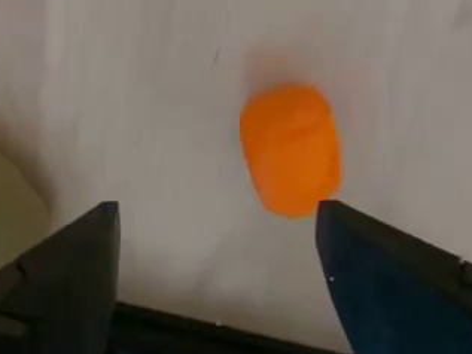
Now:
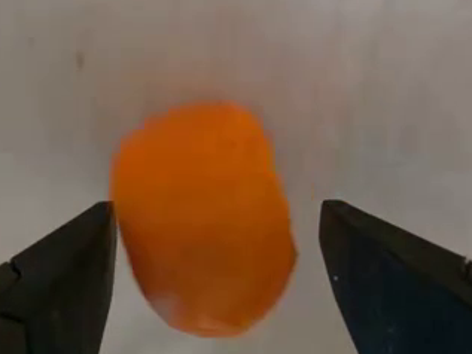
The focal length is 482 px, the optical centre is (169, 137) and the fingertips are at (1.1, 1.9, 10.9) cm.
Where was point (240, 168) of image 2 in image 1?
[312, 124]
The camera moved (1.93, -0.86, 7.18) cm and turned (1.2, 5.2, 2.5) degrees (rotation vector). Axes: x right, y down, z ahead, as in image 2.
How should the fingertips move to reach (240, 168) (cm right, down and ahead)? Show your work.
In image 1: (312, 124)
Lens distortion: small
Without the rotation = (312, 124) rotated by (-1.2, -5.2, -2.5) degrees = (265, 129)
Parallax in y = 129 - 168 = -39 px
Pixels from centre = 129 - 137 = -8 px
Depth = (focal length × move down - pixels from centre × move ahead) / parallax = (482 × (-0.86) - (-8) × 7.18) / (-39) = (-414.52 - (-57.44)) / (-39) = -357.08 / (-39) = 9.2 cm
Right of the camera = (x - centre x) × depth / focal length = (240 - 169) × 9.2 / 482 = 1.4 cm
Down from the camera = (y - centre y) × depth / focal length = (168 - 137) × 9.2 / 482 = 0.6 cm
Offset = (right, down, depth) - fingertips = (1.4, 0.6, 9.2) - (1.1, 1.9, 10.9) = (0.3, -1.3, -1.7) cm
If I closed now, would that point be between the fingertips? maybe
